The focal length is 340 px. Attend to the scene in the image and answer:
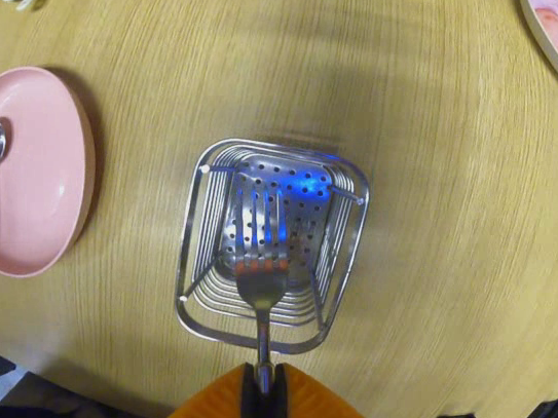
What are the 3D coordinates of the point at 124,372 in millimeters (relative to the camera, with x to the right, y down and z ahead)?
(-159, 191, 282)

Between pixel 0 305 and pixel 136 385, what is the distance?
0.203m

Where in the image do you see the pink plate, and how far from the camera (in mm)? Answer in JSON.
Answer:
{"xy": [41, 167], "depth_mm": 245}

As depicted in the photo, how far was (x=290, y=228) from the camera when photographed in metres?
0.230

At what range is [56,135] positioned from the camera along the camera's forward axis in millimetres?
238

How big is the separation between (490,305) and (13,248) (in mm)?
451

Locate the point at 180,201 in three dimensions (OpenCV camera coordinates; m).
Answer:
(-0.075, -0.007, 0.250)

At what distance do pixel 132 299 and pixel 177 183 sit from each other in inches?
4.94

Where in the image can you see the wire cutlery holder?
(272, 244)

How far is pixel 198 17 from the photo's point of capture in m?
0.224

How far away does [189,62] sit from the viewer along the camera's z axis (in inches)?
9.11

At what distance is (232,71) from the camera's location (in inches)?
9.07

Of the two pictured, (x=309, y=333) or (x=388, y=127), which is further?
(x=309, y=333)

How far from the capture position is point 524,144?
21.7 cm

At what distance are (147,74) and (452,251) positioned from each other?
289 mm

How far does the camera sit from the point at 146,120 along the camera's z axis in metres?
0.242

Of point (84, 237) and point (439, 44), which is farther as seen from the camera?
point (84, 237)

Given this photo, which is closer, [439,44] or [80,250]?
[439,44]

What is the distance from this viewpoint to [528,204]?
0.741 ft
